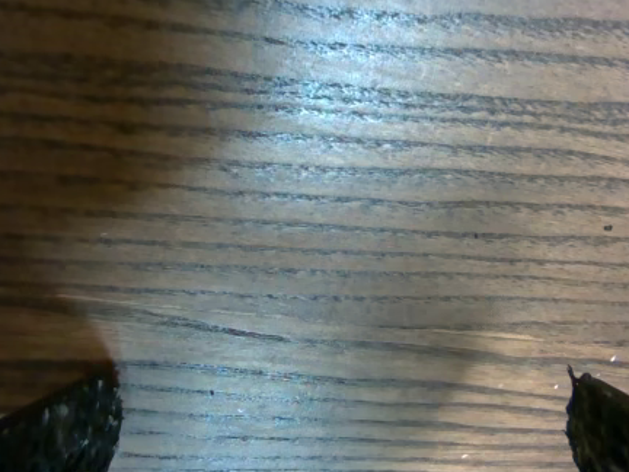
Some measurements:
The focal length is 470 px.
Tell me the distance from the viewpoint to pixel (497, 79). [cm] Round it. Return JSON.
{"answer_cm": 10}

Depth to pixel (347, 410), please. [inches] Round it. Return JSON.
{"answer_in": 5}

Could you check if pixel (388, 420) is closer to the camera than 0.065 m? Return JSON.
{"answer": false}

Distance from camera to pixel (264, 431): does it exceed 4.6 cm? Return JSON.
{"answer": true}

